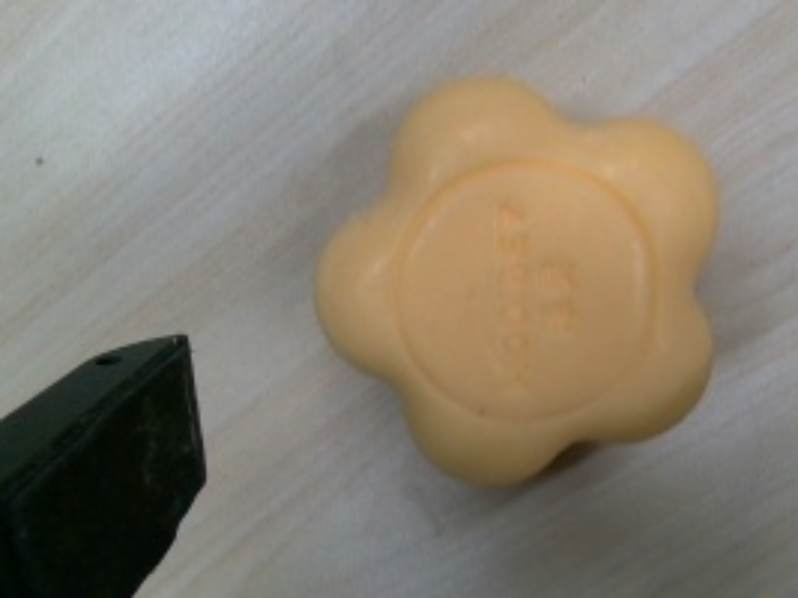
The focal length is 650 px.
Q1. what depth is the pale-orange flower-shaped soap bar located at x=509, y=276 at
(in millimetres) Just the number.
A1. 93

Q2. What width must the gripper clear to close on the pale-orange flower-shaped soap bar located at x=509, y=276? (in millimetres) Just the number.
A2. 57

